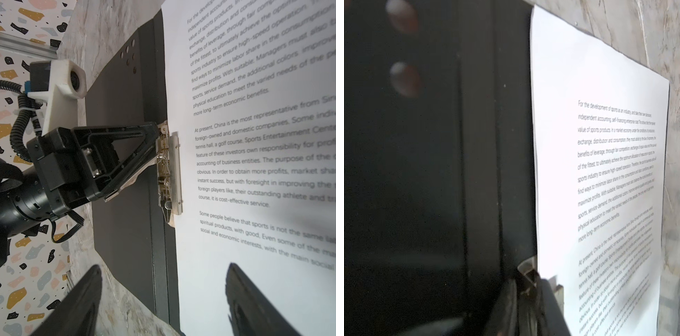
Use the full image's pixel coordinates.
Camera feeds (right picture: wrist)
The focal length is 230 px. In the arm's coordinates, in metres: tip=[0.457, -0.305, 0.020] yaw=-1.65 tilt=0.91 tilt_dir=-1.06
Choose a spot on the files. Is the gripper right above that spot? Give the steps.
Files: pixel (593, 122)
Going straight down, the gripper lands at: (523, 297)
Gap right in the image ≈ 0.065 m
Gap up in the image ≈ 0.072 m
Image right, in the arm's axes = (cos(yaw), sin(yaw)) = (cos(-1.65), sin(-1.65)) = (-0.079, -0.997)
Image up, in the arm's axes = (-sin(yaw), cos(yaw)) = (0.997, -0.079)
Move = gap right × image right + gap up × image up = 0.065 × (-0.079, -0.997) + 0.072 × (0.997, -0.079) = (0.067, -0.070) m
Target = tip + move = (0.457, -0.305) + (0.067, -0.070) = (0.524, -0.375) m
Distance to move = √(0.067² + (-0.070)²) = 0.097 m
Lined up (within 0.02 m)? 0.097 ≥ 0.02, so no
